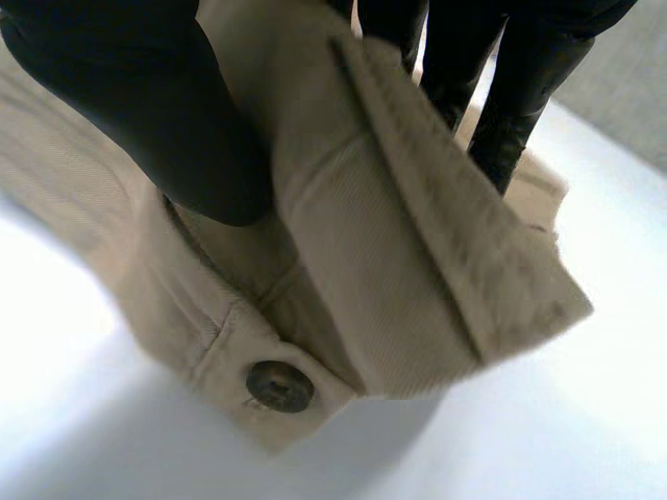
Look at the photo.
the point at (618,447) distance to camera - 220 millimetres
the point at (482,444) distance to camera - 194 millimetres
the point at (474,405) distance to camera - 203 millimetres
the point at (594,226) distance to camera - 371 millimetres
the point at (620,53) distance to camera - 569 millimetres
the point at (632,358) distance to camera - 262 millimetres
